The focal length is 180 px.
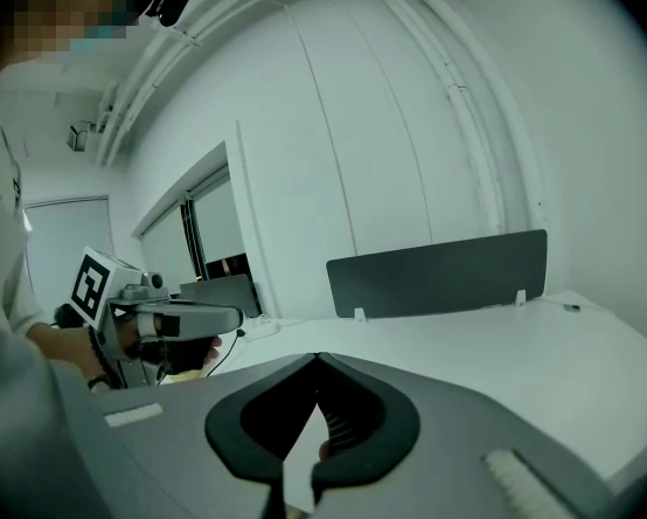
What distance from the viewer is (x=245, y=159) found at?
2.714 feet

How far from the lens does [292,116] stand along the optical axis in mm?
703

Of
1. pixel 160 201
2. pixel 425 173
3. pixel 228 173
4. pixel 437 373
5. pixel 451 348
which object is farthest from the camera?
pixel 160 201

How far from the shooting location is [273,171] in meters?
0.783

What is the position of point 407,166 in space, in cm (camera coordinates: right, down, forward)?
(31.7, -35.3, 59.7)

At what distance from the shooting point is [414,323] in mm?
546

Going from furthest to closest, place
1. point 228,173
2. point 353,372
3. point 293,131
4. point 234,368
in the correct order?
1. point 228,173
2. point 293,131
3. point 234,368
4. point 353,372

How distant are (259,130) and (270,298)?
0.886 meters

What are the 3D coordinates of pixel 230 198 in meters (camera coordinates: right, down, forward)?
(-0.658, -0.444, 1.136)

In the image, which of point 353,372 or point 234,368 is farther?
point 234,368

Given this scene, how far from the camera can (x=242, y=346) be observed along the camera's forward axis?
0.610 meters

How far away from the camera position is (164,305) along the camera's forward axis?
0.143 m

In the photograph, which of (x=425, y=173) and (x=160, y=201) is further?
(x=160, y=201)

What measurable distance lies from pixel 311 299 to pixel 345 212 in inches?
17.02

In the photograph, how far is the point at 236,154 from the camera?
2.687 ft

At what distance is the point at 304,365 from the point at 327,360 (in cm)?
1.4

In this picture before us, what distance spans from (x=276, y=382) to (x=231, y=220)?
1.305 m

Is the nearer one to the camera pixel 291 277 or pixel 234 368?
pixel 234 368

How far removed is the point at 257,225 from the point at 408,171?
0.725 meters

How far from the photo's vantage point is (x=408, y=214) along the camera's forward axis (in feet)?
2.066

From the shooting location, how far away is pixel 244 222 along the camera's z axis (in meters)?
0.861

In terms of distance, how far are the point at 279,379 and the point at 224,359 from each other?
64.4 cm

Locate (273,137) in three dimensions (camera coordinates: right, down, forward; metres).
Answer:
(-0.237, -0.600, 0.752)
